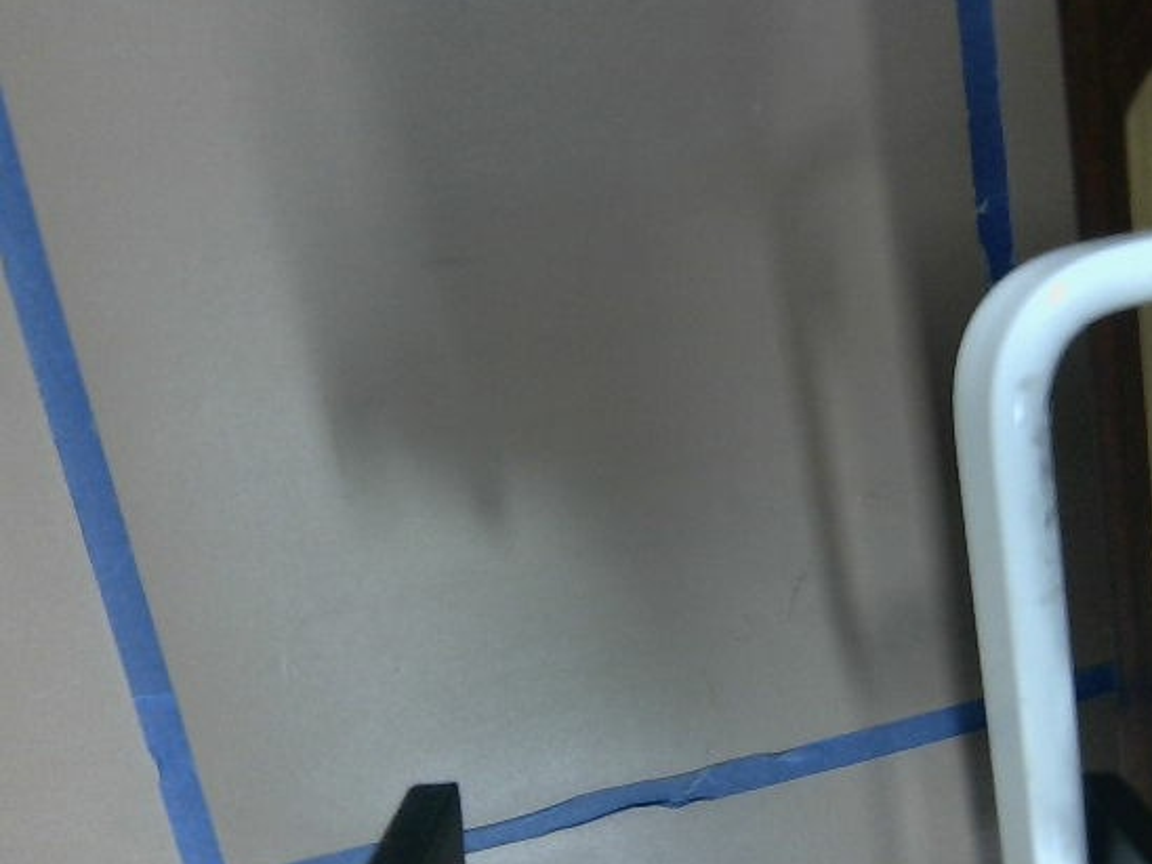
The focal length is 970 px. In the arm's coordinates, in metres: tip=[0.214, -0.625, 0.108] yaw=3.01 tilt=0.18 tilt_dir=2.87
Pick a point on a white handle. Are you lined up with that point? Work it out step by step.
White handle: pixel (1016, 339)
Where the gripper would land: (654, 603)
Offset right in the picture ≈ 0.041 m
Offset up in the picture ≈ 0.074 m
Picture right, in the arm's axes = (cos(yaw), sin(yaw)) = (cos(3.01), sin(3.01)) = (-0.991, 0.131)
Picture up, in the arm's axes = (-sin(yaw), cos(yaw)) = (-0.131, -0.991)
Move = offset right × picture right + offset up × picture up = 0.041 × (-0.991, 0.131) + 0.074 × (-0.131, -0.991) = (-0.050, -0.068) m
Goal = tip + move = (0.214, -0.625) + (-0.050, -0.068) = (0.164, -0.693) m
Length of the move = √((-0.050)² + (-0.068)²) = 0.084 m
Lined up (within 0.02 m)? 0.084 ≥ 0.02, so no
